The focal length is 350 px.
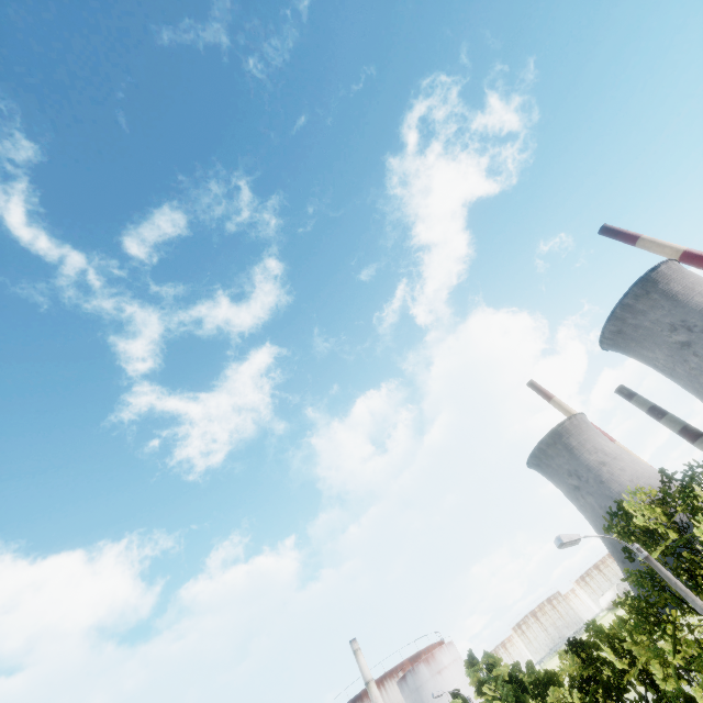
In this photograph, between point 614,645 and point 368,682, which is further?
point 368,682

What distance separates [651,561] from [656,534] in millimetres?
5166

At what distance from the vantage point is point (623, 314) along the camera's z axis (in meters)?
79.8

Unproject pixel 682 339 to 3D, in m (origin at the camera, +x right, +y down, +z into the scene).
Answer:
(67.66, -2.36, 71.81)

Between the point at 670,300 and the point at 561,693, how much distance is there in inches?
3180

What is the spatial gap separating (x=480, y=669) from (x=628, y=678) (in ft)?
47.9

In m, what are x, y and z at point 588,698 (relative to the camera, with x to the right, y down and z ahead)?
(14.15, 20.72, 21.02)

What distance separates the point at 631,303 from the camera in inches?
3093

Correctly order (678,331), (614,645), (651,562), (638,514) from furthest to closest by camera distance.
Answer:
(678,331) → (614,645) → (638,514) → (651,562)

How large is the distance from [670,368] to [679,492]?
81716 mm

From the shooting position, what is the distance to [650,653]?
19.3m

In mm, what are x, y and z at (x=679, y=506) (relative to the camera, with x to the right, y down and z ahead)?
(13868, 6574, 14867)

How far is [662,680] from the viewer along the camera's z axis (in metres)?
18.1

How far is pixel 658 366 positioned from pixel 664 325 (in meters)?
10.0

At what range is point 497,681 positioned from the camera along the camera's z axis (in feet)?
94.0

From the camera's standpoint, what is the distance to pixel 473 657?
1238 inches

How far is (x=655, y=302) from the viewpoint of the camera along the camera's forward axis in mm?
75750

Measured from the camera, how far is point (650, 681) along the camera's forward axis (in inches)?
824

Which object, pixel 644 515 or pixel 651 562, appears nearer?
pixel 651 562

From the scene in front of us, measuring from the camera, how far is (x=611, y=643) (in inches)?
866

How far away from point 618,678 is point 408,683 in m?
55.9

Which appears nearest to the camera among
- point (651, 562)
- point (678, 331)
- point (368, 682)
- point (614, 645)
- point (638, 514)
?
point (651, 562)
